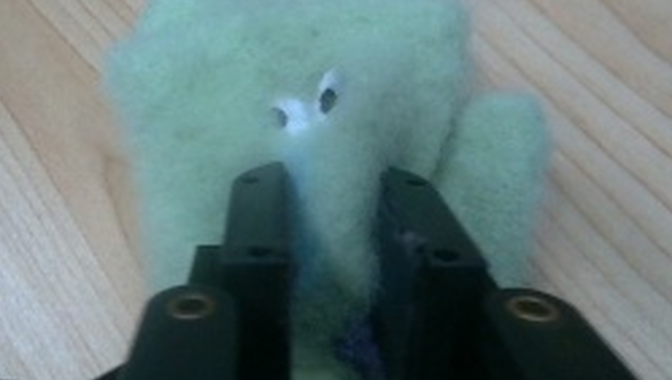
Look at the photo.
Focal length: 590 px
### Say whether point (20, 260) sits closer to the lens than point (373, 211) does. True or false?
False

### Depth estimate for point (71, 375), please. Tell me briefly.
It's roughly 10.4 cm from the lens.

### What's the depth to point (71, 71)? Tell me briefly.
The camera is 13.0 cm from point (71, 71).

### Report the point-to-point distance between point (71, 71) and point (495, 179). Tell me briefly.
About 9.6 cm, straight-line.

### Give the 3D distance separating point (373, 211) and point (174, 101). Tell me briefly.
Roughly 3.7 cm in a straight line.

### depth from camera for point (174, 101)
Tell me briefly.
Point (174, 101) sits about 9.4 cm away.

